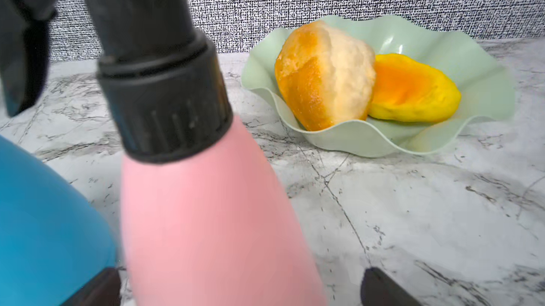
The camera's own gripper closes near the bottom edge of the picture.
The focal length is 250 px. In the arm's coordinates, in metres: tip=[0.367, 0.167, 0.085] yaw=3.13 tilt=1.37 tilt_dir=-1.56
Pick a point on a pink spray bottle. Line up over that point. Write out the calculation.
Pink spray bottle: pixel (215, 235)
Where the gripper would land: (244, 284)
Gap right in the picture ~ -0.005 m
Gap up in the picture ~ -0.001 m
Picture right, in the arm's axes = (cos(yaw), sin(yaw)) = (cos(3.13), sin(3.13)) = (-1.000, 0.012)
Picture up, in the arm's axes = (-sin(yaw), cos(yaw)) = (-0.012, -1.000)
Move = gap right * picture right + gap up * picture up = -0.005 * (-1.000, 0.012) + (-0.001) * (-0.012, -1.000) = (0.005, 0.001) m
Goal = tip + move = (0.367, 0.167) + (0.005, 0.001) = (0.372, 0.168) m
Distance to move = sqrt(0.005**2 + 0.001**2) = 0.005 m
Lined up already (within 0.02 m)? 0.005 < 0.02, so yes
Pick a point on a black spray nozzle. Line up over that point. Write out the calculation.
Black spray nozzle: pixel (110, 2)
Where the gripper would land: (244, 284)
Gap right in the picture ~ -0.018 m
Gap up in the picture ~ 0.015 m
Picture right, in the arm's axes = (cos(yaw), sin(yaw)) = (cos(3.13), sin(3.13)) = (-1.000, 0.012)
Picture up, in the arm's axes = (-sin(yaw), cos(yaw)) = (-0.012, -1.000)
Move = gap right * picture right + gap up * picture up = -0.018 * (-1.000, 0.012) + 0.015 * (-0.012, -1.000) = (0.018, -0.015) m
Goal = tip + move = (0.367, 0.167) + (0.018, -0.015) = (0.385, 0.152) m
Distance to move = sqrt(0.018**2 + (-0.015)**2) = 0.023 m
Lined up already (within 0.02 m)? 0.023 >= 0.02, so no
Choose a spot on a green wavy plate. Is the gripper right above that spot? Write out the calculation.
Green wavy plate: pixel (456, 52)
Where the gripper would land: (244, 284)
Gap right in the picture ~ 0.210 m
Gap up in the picture ~ 0.203 m
Picture right, in the arm's axes = (cos(yaw), sin(yaw)) = (cos(3.13), sin(3.13)) = (-1.000, 0.012)
Picture up, in the arm's axes = (-sin(yaw), cos(yaw)) = (-0.012, -1.000)
Move = gap right * picture right + gap up * picture up = 0.210 * (-1.000, 0.012) + 0.203 * (-0.012, -1.000) = (-0.212, -0.200) m
Goal = tip + move = (0.367, 0.167) + (-0.212, -0.200) = (0.155, -0.033) m
Distance to move = sqrt((-0.212)**2 + (-0.200)**2) = 0.291 m
Lined up (within 0.02 m)? 0.291 >= 0.02, so no
